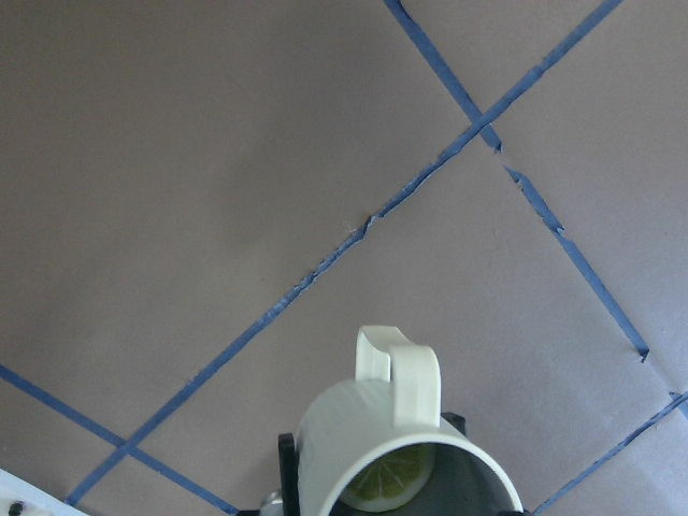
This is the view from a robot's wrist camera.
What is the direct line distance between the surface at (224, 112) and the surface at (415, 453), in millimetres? 255 millimetres
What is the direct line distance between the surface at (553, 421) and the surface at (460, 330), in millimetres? 163 millimetres
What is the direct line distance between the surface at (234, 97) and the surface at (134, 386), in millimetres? 248 millimetres
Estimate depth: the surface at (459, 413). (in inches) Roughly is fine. 19 inches
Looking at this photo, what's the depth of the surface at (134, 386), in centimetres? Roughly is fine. 41 centimetres
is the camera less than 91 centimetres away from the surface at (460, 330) yes
